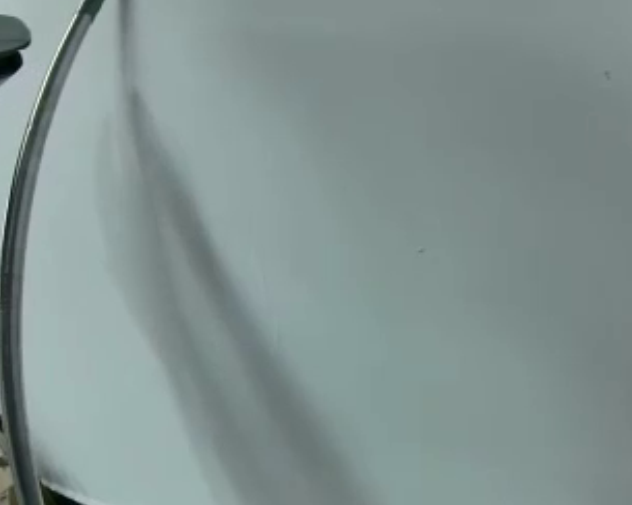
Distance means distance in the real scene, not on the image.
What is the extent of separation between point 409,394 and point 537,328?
78 mm

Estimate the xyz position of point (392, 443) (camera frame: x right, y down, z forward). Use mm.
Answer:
(46, 114, 160)

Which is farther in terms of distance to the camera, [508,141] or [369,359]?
[369,359]

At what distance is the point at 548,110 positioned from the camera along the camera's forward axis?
4.82 inches

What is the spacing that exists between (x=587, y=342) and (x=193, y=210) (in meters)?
0.241

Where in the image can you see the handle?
[17, 255]

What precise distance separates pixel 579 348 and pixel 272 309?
6.77 inches

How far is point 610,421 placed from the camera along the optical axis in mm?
107

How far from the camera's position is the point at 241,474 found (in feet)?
0.705

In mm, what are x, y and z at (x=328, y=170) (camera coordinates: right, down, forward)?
(6, -43, 169)

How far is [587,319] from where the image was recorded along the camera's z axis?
0.117 m

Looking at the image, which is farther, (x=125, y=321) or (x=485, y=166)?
(x=125, y=321)

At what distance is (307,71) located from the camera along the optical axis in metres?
0.171

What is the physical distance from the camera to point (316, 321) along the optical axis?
17.6 cm

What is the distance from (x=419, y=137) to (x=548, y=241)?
7.8cm

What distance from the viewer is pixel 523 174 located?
0.425 ft

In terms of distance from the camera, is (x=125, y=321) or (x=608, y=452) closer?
(x=608, y=452)

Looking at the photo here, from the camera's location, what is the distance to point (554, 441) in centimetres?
12.0
